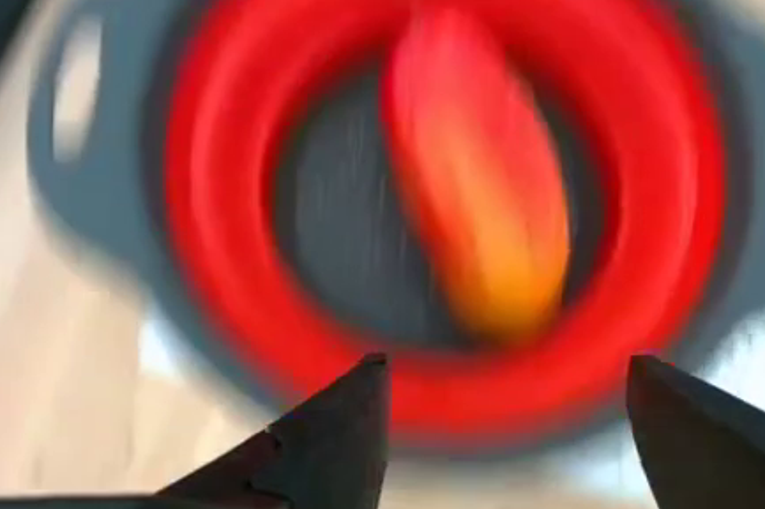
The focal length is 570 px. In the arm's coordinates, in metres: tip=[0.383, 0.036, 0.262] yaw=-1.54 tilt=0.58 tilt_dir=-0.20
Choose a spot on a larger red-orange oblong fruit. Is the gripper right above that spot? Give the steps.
Larger red-orange oblong fruit: at (476, 174)
Spot straight below the gripper: (453, 386)
Gap right in the image: about 0.009 m
Gap up in the image: about 0.073 m
Image right, in the arm's axes = (cos(yaw), sin(yaw)) = (cos(-1.54), sin(-1.54)) = (0.031, -1.000)
Image up, in the arm's axes = (-sin(yaw), cos(yaw)) = (1.000, 0.031)
Move = gap right * image right + gap up * image up = 0.009 * (0.031, -1.000) + 0.073 * (1.000, 0.031) = (0.073, -0.007) m
Goal = tip + move = (0.383, 0.036) + (0.073, -0.007) = (0.456, 0.029) m
Distance to move = sqrt(0.073^2 + (-0.007)^2) = 0.073 m
Lined up (within 0.02 m)? 0.073 >= 0.02, so no
